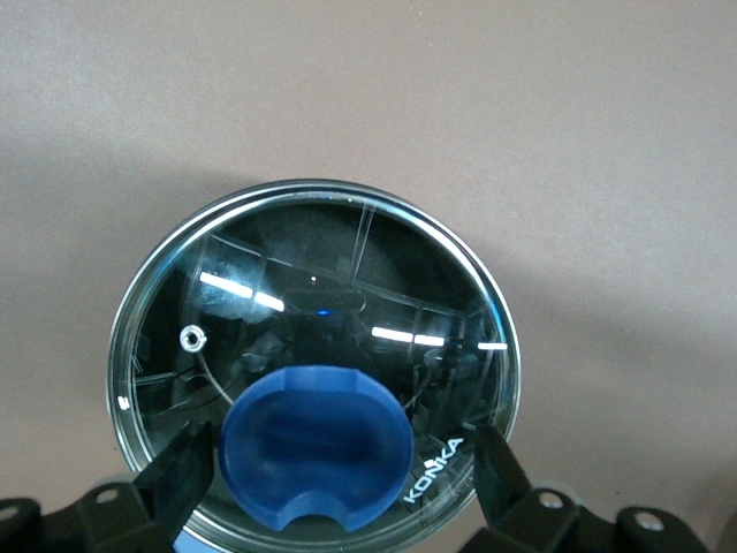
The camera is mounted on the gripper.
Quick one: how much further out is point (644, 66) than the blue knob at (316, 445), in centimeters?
11.1

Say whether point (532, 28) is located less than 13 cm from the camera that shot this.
No.

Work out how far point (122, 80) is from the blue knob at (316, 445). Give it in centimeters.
21.7

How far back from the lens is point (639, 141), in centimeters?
26.4

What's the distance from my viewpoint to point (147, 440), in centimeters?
18.7

